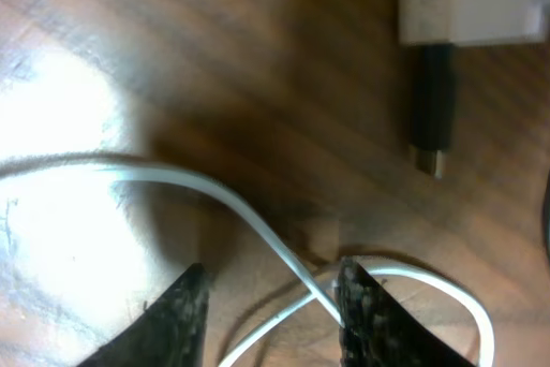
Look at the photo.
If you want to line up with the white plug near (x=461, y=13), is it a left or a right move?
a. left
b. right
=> b.
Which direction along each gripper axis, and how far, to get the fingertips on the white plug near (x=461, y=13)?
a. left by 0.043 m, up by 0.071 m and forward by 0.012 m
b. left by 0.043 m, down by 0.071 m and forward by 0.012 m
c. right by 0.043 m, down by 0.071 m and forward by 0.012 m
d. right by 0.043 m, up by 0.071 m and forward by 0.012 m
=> d.
